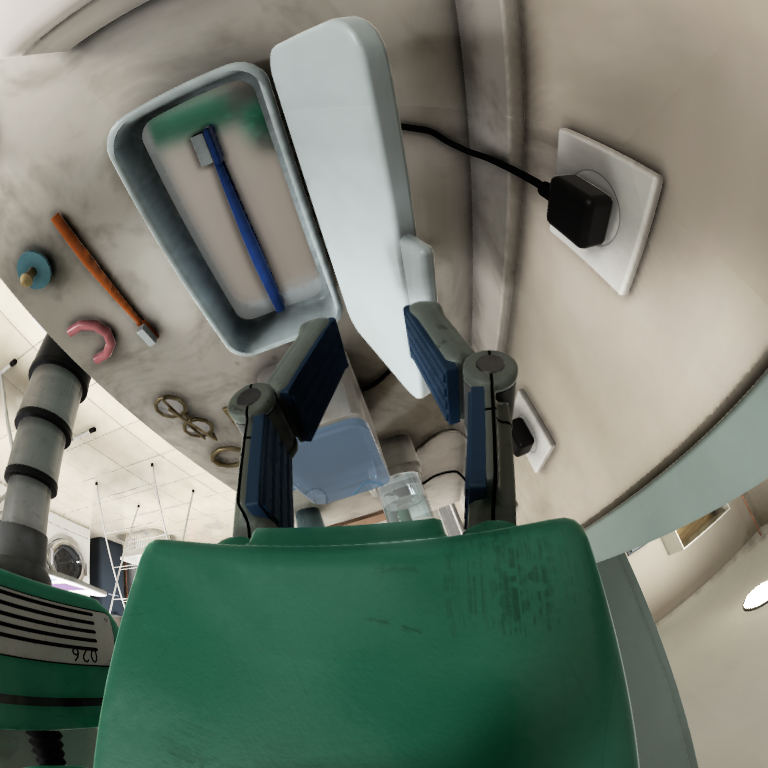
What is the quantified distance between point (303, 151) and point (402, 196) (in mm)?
92

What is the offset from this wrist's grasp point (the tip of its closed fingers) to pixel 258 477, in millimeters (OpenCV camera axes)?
(-25, 33, -51)

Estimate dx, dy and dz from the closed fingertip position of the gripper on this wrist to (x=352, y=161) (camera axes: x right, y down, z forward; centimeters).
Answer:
(-1.0, -8.2, 0.2)

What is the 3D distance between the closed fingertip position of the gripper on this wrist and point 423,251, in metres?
0.04

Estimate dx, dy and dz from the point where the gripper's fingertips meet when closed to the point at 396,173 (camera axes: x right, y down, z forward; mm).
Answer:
(8, -67, -9)

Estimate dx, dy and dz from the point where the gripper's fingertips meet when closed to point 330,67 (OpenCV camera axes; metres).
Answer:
(-0.016, -0.106, -0.032)

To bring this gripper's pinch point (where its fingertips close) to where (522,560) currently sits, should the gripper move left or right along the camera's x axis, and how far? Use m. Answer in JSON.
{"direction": "right", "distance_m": 0.021}

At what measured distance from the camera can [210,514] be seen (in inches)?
106.45

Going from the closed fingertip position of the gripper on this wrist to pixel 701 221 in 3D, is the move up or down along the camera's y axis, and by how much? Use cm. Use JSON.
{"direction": "up", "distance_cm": 6.6}

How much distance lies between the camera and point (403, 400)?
57.1 centimetres

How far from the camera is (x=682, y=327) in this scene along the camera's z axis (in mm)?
147

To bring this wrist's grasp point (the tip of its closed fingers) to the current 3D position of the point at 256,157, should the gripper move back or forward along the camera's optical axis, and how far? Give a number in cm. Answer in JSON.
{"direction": "forward", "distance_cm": 8.4}

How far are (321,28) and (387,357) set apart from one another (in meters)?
0.21

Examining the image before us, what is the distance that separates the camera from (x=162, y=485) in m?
2.15

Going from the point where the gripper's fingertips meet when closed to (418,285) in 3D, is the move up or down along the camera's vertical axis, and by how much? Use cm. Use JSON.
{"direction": "up", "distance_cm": 3.1}

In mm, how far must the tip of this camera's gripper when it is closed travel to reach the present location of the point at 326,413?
254

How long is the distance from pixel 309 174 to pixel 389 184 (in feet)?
0.31

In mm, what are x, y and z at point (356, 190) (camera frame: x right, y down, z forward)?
(-12, -87, 143)

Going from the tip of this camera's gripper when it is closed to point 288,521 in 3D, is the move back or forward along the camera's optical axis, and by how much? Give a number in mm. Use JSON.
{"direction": "back", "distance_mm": 42}

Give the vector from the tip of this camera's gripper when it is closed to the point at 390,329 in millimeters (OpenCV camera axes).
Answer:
(8, -21, 88)
